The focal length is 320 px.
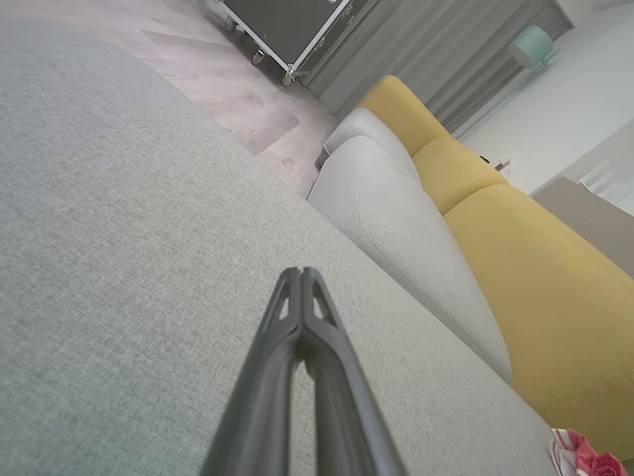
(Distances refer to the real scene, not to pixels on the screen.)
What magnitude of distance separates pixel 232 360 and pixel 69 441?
0.255ft

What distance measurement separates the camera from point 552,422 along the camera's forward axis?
0.71 meters

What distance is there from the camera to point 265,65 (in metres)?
2.61

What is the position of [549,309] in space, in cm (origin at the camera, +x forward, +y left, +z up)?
(86.3, -61.3, -18.9)

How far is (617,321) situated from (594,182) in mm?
1255

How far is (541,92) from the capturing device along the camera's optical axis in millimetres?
2542

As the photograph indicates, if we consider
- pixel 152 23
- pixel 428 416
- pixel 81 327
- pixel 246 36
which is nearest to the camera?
pixel 81 327

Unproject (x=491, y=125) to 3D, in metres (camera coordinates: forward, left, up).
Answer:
(2.826, -1.472, 0.953)

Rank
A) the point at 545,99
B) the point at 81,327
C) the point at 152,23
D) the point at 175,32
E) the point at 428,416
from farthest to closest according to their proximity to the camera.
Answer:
1. the point at 545,99
2. the point at 175,32
3. the point at 152,23
4. the point at 428,416
5. the point at 81,327

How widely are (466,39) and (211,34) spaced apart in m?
2.34

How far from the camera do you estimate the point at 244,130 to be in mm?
1436

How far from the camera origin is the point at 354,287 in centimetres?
32.1

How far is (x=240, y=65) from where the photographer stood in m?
2.06

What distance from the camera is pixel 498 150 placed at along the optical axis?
2423 millimetres

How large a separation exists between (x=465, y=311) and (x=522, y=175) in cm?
162.4

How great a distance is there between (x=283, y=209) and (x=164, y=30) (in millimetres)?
1698

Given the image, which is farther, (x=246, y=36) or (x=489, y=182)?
(x=246, y=36)

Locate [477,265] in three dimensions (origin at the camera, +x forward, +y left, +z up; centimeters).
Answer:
(120.4, -58.3, -10.1)

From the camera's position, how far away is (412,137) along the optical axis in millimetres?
2655

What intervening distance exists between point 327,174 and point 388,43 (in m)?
2.62

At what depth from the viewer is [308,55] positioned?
2326mm

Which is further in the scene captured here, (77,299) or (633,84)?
(633,84)

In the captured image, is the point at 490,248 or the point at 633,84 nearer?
the point at 490,248
